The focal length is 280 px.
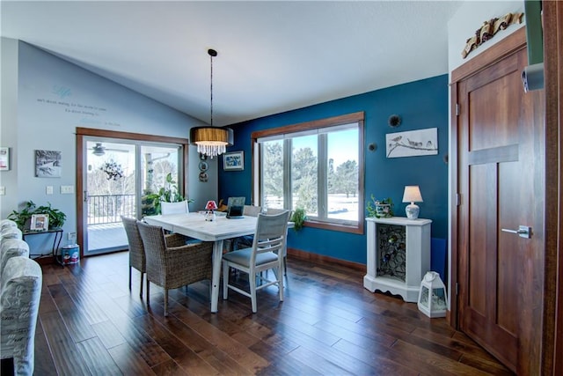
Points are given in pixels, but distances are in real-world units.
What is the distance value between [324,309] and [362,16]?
277cm

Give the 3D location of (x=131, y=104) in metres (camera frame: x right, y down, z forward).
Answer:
(-2.76, -1.54, 5.12)

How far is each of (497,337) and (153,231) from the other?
285cm

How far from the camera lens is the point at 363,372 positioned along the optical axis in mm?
1843

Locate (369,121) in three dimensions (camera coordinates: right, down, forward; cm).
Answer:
(122, -92, 385)

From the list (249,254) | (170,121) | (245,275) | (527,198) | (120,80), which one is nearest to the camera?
(527,198)

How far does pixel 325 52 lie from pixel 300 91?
1027 mm

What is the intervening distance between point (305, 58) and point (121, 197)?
4.11 m

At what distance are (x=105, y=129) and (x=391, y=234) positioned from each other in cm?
489

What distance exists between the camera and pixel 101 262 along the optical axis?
14.3ft

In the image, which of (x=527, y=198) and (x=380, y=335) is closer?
(x=527, y=198)

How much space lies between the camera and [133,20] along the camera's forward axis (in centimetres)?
313

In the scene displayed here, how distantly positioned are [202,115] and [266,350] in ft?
16.2

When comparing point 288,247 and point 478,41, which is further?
point 288,247

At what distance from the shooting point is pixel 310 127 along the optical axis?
4.53 m

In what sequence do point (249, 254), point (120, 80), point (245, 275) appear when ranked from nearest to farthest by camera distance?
point (249, 254) < point (245, 275) < point (120, 80)

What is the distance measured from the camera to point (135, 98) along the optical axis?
518 centimetres

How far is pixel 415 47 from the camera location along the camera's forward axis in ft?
9.36

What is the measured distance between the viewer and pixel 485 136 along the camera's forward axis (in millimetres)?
2121

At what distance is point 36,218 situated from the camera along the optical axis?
158 inches

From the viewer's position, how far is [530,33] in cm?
65

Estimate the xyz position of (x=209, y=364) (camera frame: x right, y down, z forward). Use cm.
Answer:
(-50, 122, 192)

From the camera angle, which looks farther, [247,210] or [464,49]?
[247,210]
